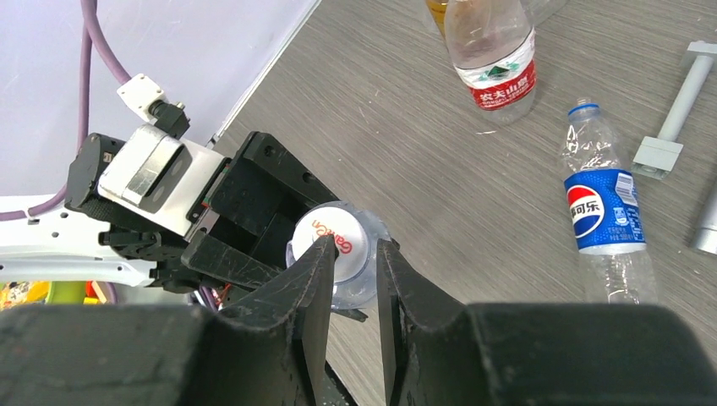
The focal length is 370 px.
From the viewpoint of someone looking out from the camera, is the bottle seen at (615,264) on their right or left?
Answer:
Right
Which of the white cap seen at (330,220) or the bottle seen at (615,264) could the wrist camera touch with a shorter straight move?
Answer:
The white cap
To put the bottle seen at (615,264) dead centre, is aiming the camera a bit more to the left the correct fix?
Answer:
No
